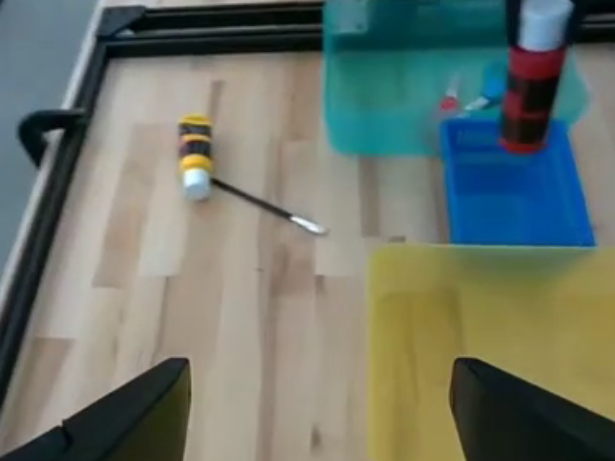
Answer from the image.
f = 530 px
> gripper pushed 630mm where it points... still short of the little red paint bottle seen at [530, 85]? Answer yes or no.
no
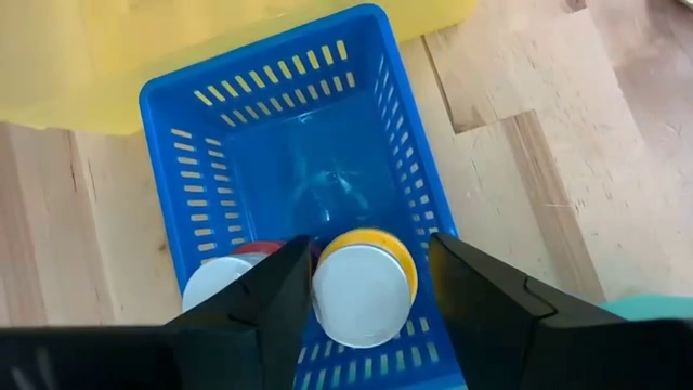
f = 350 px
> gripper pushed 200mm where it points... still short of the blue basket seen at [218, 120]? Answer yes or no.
no
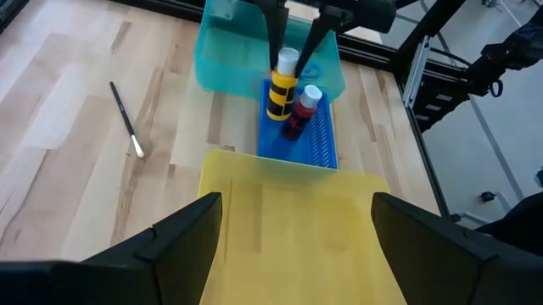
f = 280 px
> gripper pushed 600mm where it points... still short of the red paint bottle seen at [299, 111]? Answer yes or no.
no
